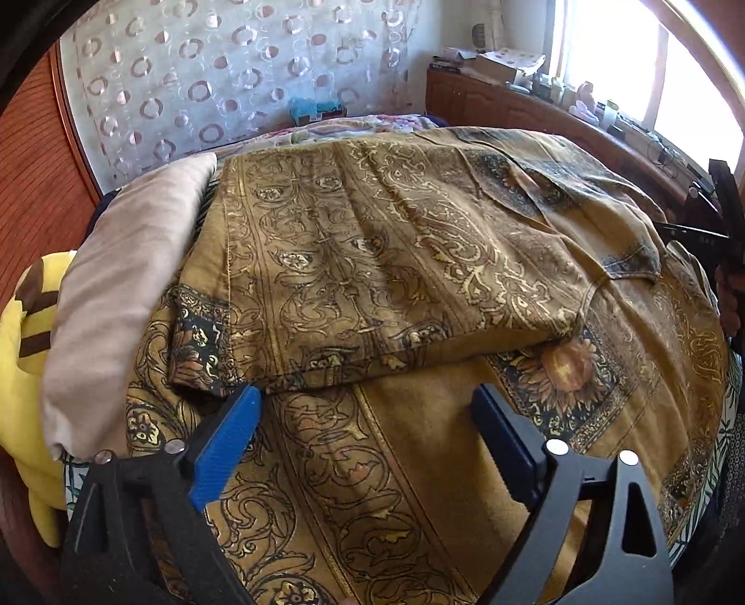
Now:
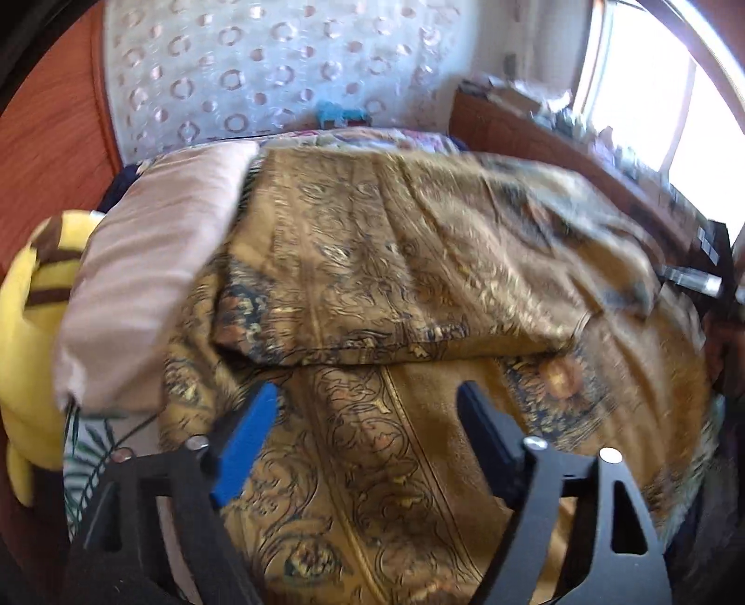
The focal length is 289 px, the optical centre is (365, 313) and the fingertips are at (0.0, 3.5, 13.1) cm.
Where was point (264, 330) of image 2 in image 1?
[223, 360]
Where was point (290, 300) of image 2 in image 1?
[248, 322]
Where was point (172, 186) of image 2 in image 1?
[129, 216]
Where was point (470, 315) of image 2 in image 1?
[452, 311]
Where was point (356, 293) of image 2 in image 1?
[320, 304]
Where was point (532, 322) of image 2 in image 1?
[528, 307]
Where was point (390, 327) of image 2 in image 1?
[356, 339]
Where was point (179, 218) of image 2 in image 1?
[135, 250]
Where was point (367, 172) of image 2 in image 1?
[328, 164]
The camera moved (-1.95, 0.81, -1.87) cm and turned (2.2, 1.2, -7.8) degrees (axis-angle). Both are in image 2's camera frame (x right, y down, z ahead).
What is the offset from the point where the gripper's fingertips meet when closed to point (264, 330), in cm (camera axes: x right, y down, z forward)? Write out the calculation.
Same point in image 1: (223, 360)
Lens distortion: too large to triangulate
Depth: about 12.9 cm
Right of the camera: about -4.7 cm
Down from the camera: about 0.8 cm
Offset = (right, down, depth) - fingertips = (-4.7, 0.8, 12.9) - (0.0, 3.5, 13.1) = (-4.7, -2.7, -0.2) cm
Is that point where the fingertips would close? no
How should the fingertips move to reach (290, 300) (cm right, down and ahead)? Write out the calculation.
Same point in image 1: (248, 322)
Lens distortion: too large to triangulate
Depth: about 14.3 cm
Right of the camera = (x - centre x) * depth / focal length = (290 - 365) * 14.3 / 289 = -3.7 cm
Down from the camera = (y - centre y) * depth / focal length = (300 - 313) * 14.3 / 289 = -0.6 cm
Offset = (right, down, depth) - fingertips = (-3.7, -0.6, 14.3) - (0.0, 3.5, 13.1) = (-3.7, -4.1, 1.2) cm
Is that point where the fingertips would close? no
